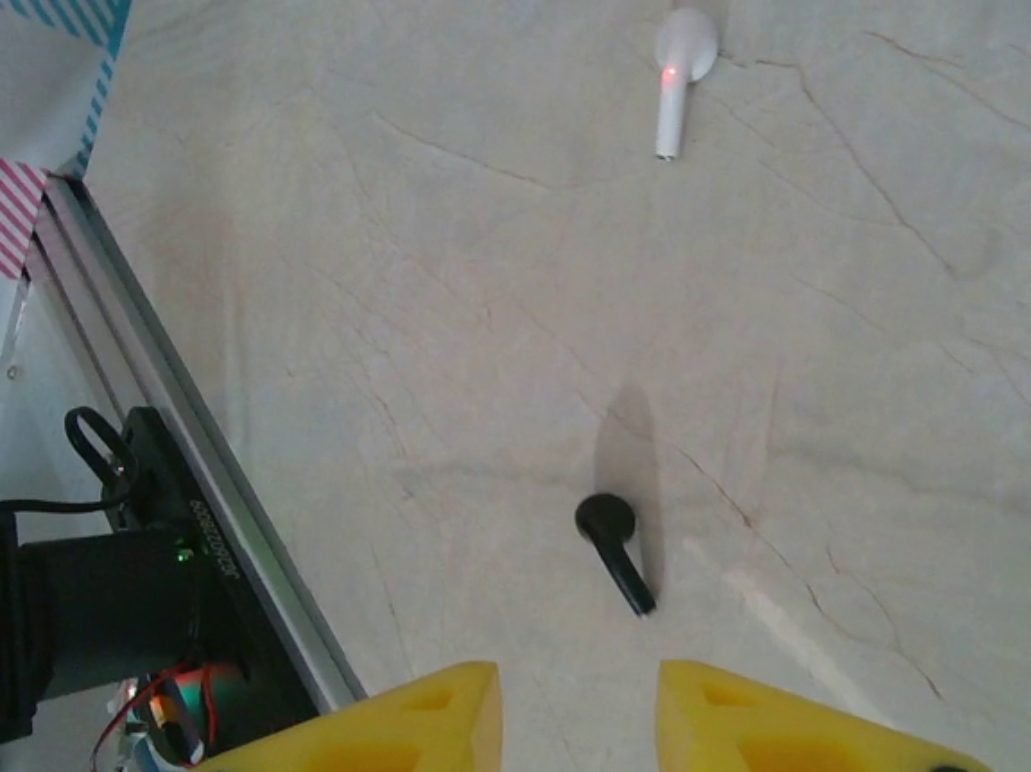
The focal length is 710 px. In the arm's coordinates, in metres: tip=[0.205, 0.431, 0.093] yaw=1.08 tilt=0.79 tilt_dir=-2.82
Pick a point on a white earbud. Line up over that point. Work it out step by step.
White earbud: pixel (682, 63)
Where the gripper would land: (788, 600)
Gap right in the image ≈ -0.018 m
Gap up in the image ≈ 0.124 m
Image right, in the arm's axes = (cos(yaw), sin(yaw)) = (cos(1.08), sin(1.08)) = (0.471, 0.882)
Image up, in the arm's axes = (-sin(yaw), cos(yaw)) = (-0.882, 0.471)
Move = gap right * image right + gap up * image up = -0.018 * (0.471, 0.882) + 0.124 * (-0.882, 0.471) = (-0.118, 0.043) m
New position = tip + move = (0.205, 0.431) + (-0.118, 0.043) = (0.087, 0.474) m
Length of the move = sqrt((-0.118)^2 + 0.043^2) = 0.126 m
Lined up before moving (within 0.02 m)? 0.126 >= 0.02, so no
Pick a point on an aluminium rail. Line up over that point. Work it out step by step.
Aluminium rail: pixel (219, 461)
Where the gripper would land: (788, 600)
Gap right in the image ≈ -0.258 m
Gap up in the image ≈ 0.035 m
Image right, in the arm's axes = (cos(yaw), sin(yaw)) = (cos(1.08), sin(1.08)) = (0.471, 0.882)
Image up, in the arm's axes = (-sin(yaw), cos(yaw)) = (-0.882, 0.471)
Move = gap right * image right + gap up * image up = -0.258 * (0.471, 0.882) + 0.035 * (-0.882, 0.471) = (-0.152, -0.211) m
New position = tip + move = (0.205, 0.431) + (-0.152, -0.211) = (0.053, 0.220) m
Length of the move = sqrt((-0.152)^2 + (-0.211)^2) = 0.260 m
Lined up before moving (within 0.02 m)? 0.260 >= 0.02, so no
